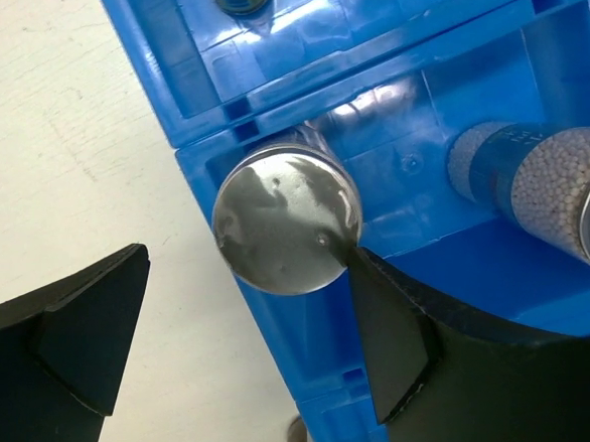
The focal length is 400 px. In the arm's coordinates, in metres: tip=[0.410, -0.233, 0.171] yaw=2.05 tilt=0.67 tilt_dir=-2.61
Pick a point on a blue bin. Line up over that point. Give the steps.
Blue bin: at (231, 88)
Where the gripper would land: (246, 253)
Offset right in the picture ≈ -0.024 m
Offset up in the picture ≈ 0.073 m
Picture right, in the arm's axes = (cos(yaw), sin(yaw)) = (cos(2.05), sin(2.05)) = (-0.461, 0.887)
Picture up, in the arm's axes = (-sin(yaw), cos(yaw)) = (-0.887, -0.461)
Move = offset right × picture right + offset up × picture up = -0.024 × (-0.461, 0.887) + 0.073 × (-0.887, -0.461) = (-0.054, -0.055) m
Target = tip + move = (0.410, -0.233) + (-0.054, -0.055) = (0.356, -0.288) m
Distance to move = √((-0.054)² + (-0.055)²) = 0.077 m
Lined up before moving (within 0.02 m)? 0.077 ≥ 0.02, so no
